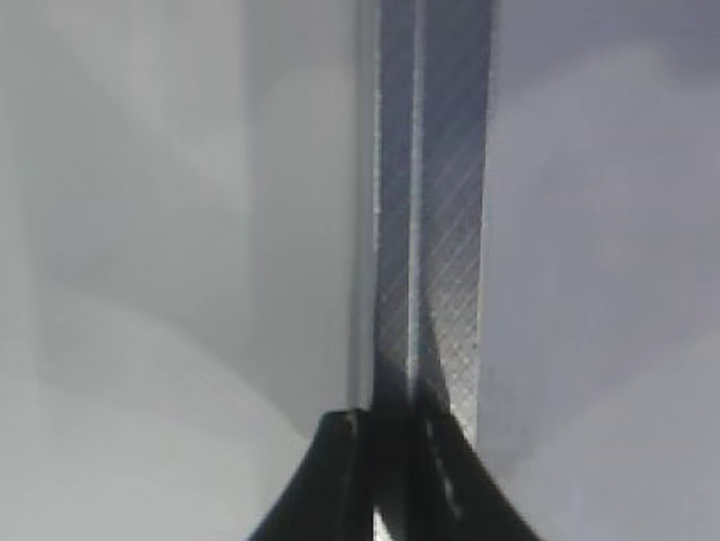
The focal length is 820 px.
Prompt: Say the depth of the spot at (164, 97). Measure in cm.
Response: Approximately 10.7 cm.

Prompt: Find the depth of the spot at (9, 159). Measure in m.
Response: Approximately 0.107 m.

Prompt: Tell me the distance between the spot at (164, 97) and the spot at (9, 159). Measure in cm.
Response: Approximately 2.1 cm.

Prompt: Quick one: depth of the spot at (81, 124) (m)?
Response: Approximately 0.107 m.

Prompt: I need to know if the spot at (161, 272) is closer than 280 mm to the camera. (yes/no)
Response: Yes.

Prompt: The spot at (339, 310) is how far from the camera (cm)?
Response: Approximately 11.5 cm.

